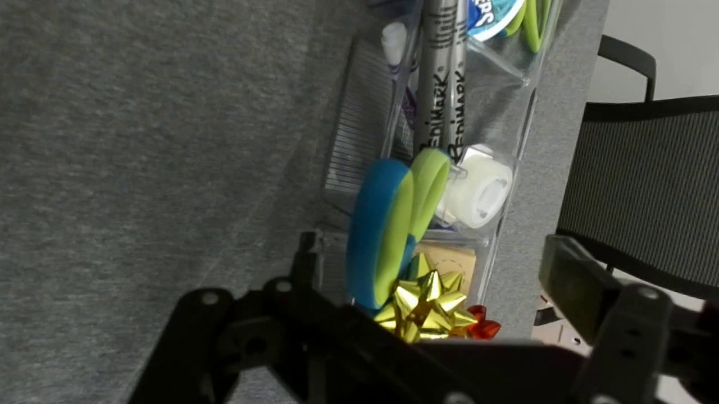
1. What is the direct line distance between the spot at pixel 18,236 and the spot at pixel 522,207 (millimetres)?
Approx. 400 mm.
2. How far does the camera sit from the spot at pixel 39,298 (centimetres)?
Approx. 16.4 cm.
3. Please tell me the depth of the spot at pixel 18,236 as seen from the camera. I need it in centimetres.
Approx. 15.4 cm.
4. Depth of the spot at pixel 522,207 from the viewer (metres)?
Approx. 0.425 m.
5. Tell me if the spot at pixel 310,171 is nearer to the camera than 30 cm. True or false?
True.
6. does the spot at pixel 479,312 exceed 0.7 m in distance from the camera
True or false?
False.
